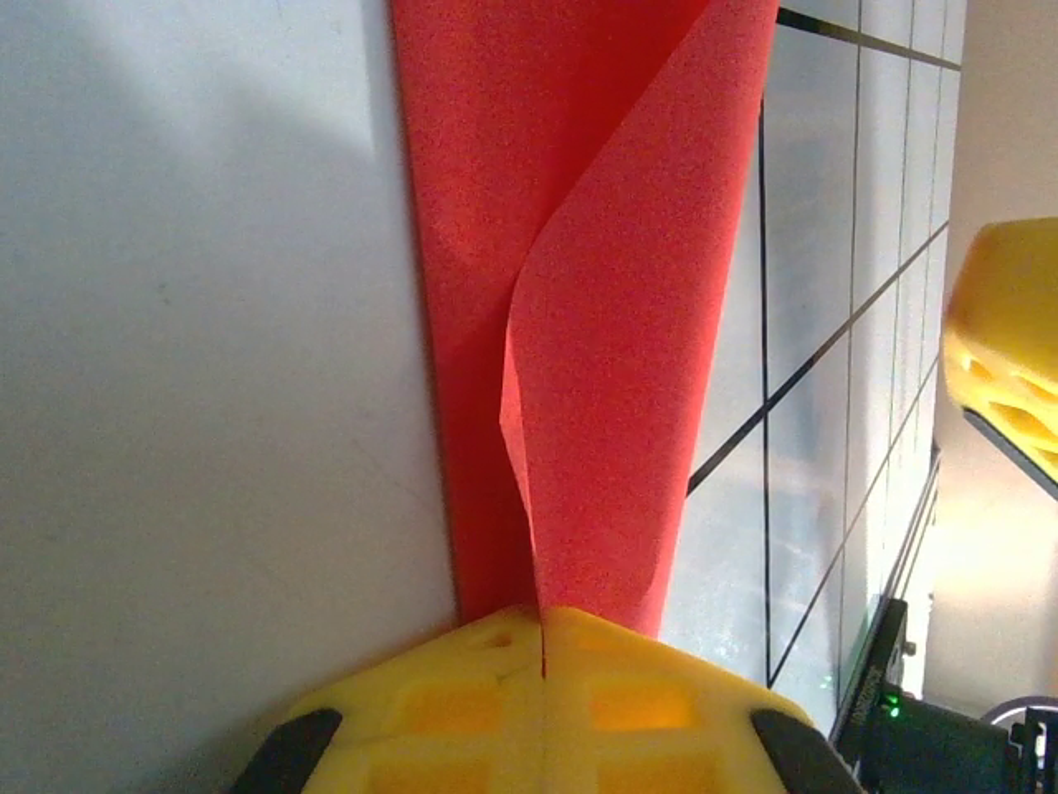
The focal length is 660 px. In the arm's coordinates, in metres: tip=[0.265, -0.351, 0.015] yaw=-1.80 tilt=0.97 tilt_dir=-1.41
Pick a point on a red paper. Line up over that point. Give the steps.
Red paper: pixel (582, 131)
Where the gripper would land: (498, 625)
Offset right in the picture: about 0.008 m
Offset up in the picture: about 0.072 m
Picture right, in the arm's axes = (cos(yaw), sin(yaw)) = (cos(-1.80), sin(-1.80)) = (-0.227, -0.974)
Picture up, in the arm's axes = (-sin(yaw), cos(yaw)) = (0.974, -0.227)
Move = offset right * picture right + offset up * picture up = 0.008 * (-0.227, -0.974) + 0.072 * (0.974, -0.227) = (0.068, -0.024) m
Target = tip + move = (0.265, -0.351) + (0.068, -0.024) = (0.333, -0.375) m
Distance to move = sqrt(0.068^2 + (-0.024)^2) = 0.072 m
Lined up already (within 0.02 m)? 0.072 >= 0.02, so no
